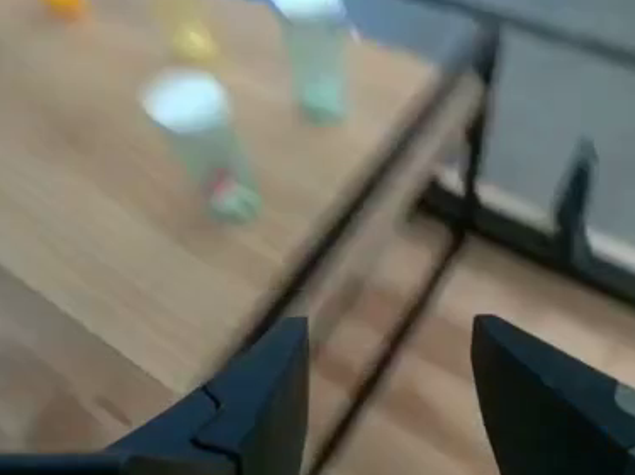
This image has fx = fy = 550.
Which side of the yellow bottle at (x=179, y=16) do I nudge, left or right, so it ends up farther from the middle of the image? right
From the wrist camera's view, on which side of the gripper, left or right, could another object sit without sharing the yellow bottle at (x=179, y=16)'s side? right
